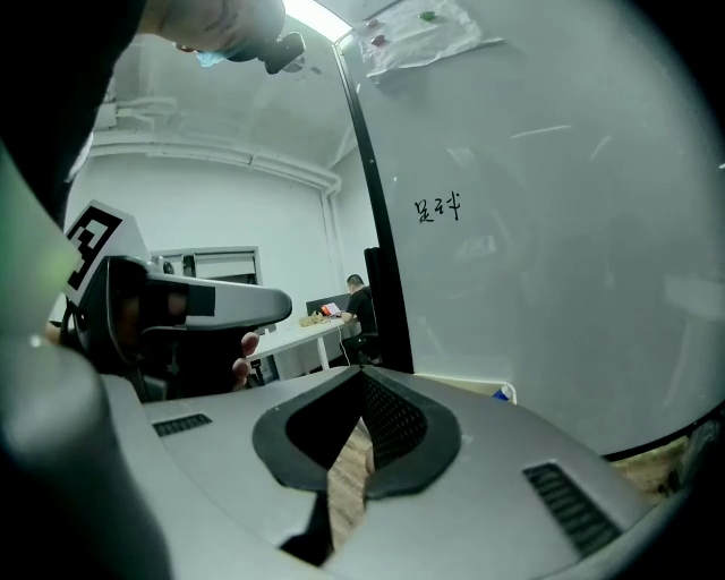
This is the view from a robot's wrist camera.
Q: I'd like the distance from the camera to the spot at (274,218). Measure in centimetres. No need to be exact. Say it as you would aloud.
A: two hundred five centimetres
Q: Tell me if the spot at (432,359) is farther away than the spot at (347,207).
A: no
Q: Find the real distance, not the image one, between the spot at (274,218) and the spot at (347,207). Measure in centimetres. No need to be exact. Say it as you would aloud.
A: one hundred ten centimetres
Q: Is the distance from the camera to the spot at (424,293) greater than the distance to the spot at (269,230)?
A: no
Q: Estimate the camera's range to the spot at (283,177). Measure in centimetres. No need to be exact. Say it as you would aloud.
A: two hundred fourteen centimetres
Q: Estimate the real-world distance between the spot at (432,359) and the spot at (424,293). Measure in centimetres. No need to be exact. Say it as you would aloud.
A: eight centimetres
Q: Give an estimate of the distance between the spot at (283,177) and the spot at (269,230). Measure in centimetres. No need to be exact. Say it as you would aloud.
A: ninety centimetres
